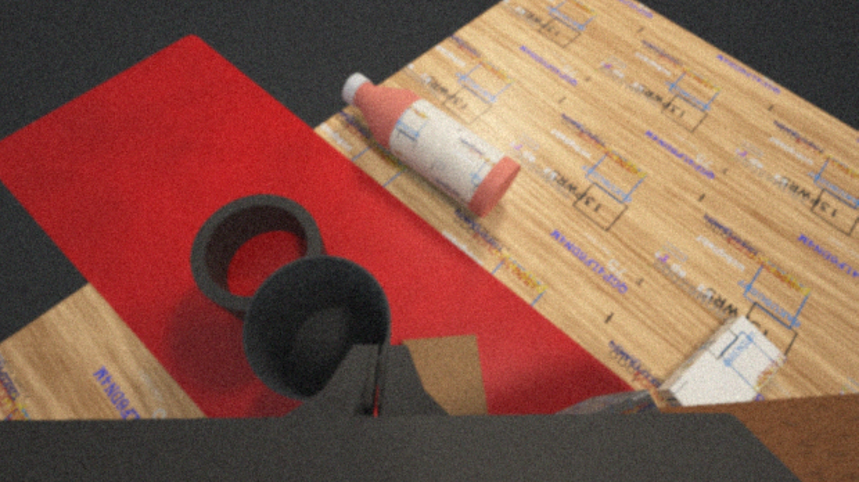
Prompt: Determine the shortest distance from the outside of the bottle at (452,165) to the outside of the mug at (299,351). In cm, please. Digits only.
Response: 12.5

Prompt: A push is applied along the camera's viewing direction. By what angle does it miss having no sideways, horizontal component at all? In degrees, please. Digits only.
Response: 25

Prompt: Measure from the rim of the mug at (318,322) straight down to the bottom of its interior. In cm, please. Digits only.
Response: 10.4

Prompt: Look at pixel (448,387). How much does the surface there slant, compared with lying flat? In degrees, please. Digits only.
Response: 0

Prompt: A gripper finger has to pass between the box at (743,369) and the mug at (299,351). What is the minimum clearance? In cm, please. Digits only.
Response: 21.8

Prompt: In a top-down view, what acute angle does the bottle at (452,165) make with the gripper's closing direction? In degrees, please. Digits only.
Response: 40

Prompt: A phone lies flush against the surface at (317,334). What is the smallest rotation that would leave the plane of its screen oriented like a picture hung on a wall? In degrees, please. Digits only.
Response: 90

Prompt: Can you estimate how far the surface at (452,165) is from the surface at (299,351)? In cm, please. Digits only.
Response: 19.8

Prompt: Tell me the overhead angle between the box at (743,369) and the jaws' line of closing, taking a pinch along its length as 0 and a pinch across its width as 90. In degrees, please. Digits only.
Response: 35

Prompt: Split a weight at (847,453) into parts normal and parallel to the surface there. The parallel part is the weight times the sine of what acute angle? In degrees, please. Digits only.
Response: 90

